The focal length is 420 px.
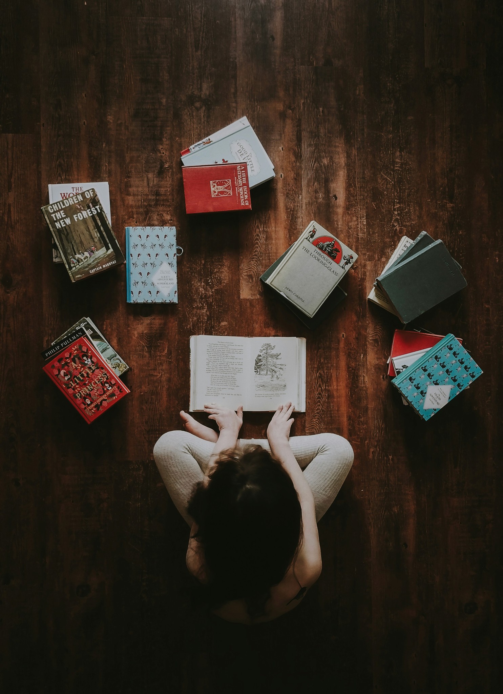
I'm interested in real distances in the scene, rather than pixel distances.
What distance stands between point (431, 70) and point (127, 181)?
47.4 inches

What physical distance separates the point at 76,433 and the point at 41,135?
3.57 feet

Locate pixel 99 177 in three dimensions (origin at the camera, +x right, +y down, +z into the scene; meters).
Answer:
(-0.56, -0.62, 1.55)

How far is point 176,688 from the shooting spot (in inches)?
59.1

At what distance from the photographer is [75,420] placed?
154 cm

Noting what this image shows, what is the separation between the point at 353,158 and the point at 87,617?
1.93 m

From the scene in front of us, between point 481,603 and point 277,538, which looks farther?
point 481,603

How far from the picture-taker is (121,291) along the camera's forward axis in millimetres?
1549

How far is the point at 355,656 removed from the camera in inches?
60.6

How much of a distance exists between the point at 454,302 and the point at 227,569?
1.24m

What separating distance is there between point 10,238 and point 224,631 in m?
1.61

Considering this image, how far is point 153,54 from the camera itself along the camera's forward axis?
154cm

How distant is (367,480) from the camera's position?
157 centimetres

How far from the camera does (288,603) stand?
4.04 feet

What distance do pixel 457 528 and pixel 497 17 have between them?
1924 millimetres

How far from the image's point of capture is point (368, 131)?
158 cm

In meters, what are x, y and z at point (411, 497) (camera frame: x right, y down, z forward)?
(0.60, 0.56, 1.58)

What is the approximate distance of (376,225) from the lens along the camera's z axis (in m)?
1.58

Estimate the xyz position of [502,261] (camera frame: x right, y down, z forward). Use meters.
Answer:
(0.96, -0.33, 1.62)
